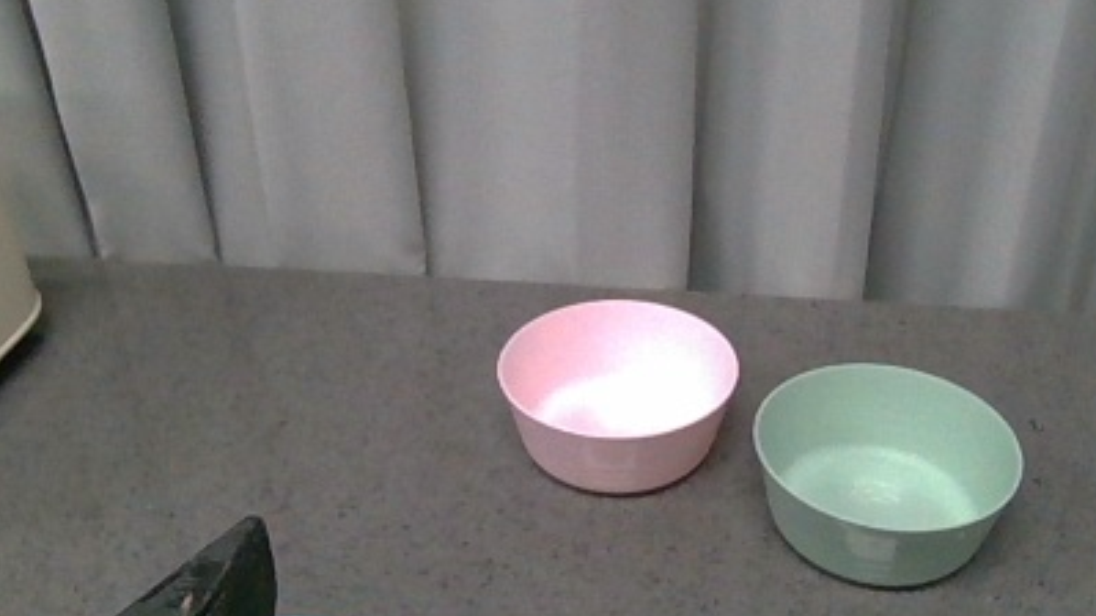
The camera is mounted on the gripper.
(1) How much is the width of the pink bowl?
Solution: About 11.2cm across.
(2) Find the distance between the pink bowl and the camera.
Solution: Its depth is about 59.7cm.
